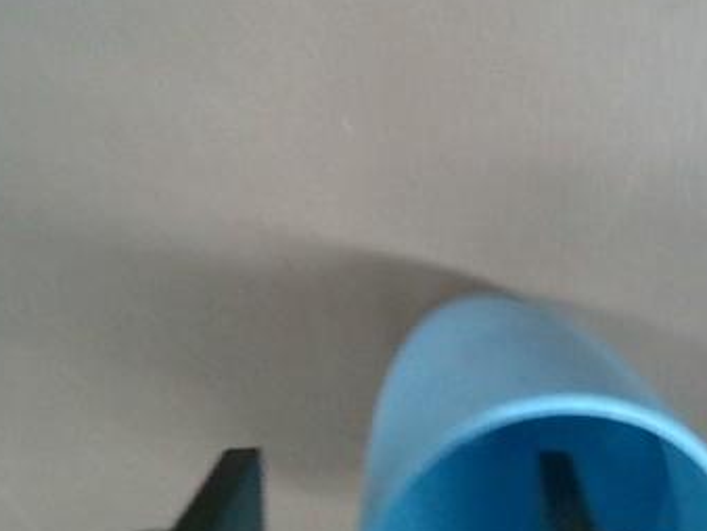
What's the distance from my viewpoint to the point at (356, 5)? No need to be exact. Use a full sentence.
The z-distance from the camera to the point at (356, 5) is 0.22 meters.

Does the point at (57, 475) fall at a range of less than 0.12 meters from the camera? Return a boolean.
false

